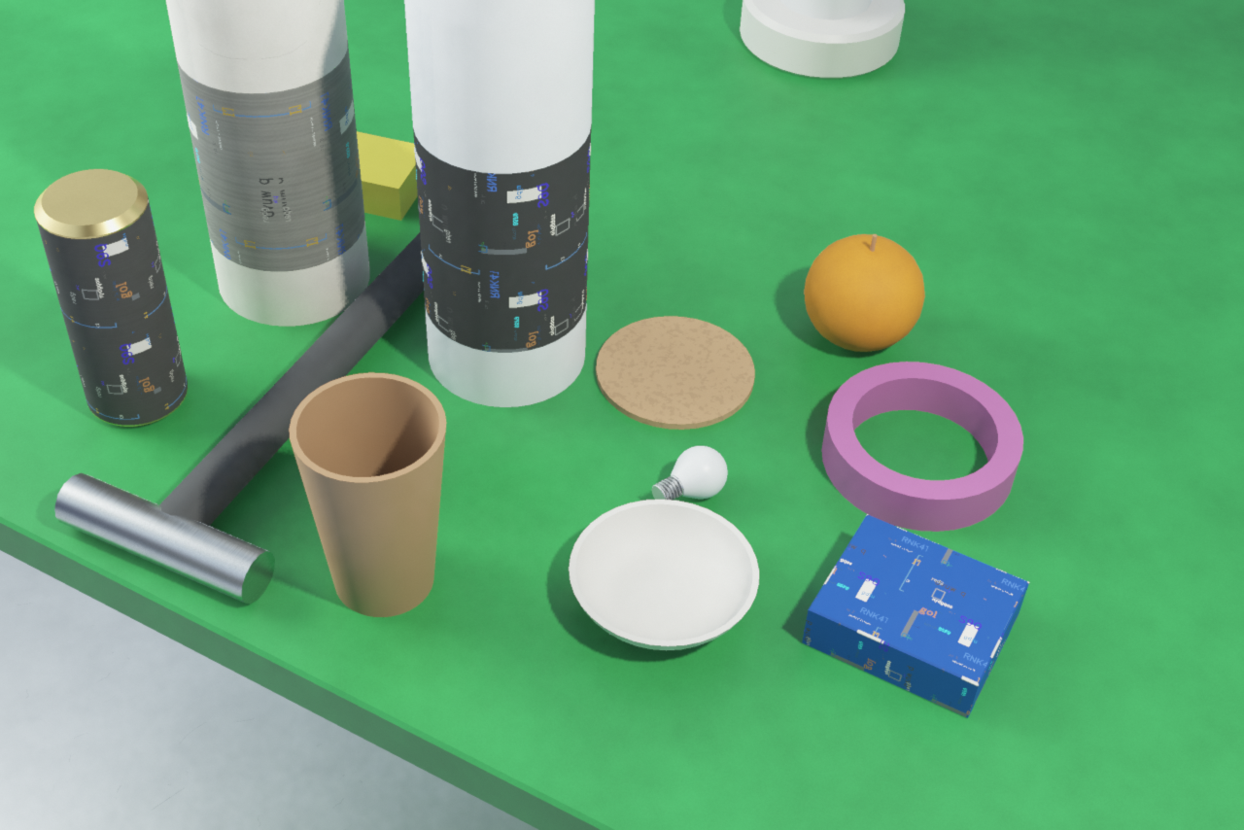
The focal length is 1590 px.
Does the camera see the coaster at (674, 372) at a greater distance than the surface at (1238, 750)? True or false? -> True.
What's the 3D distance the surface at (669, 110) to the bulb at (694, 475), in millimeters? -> Roughly 361mm.
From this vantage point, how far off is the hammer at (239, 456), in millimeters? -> Roughly 799mm.
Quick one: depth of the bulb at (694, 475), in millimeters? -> Roughly 803mm.
